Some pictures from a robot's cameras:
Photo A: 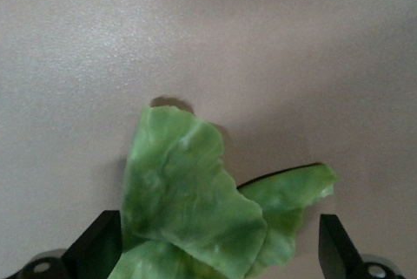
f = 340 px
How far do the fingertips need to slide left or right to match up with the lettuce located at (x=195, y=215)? About 9 mm left, I think.
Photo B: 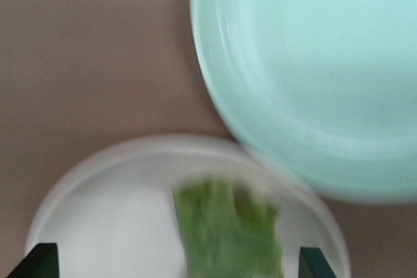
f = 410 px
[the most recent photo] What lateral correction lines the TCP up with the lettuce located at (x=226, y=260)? I'd say 23 mm right.
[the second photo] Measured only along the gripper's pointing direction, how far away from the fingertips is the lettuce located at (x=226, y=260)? I'd say 90 mm.
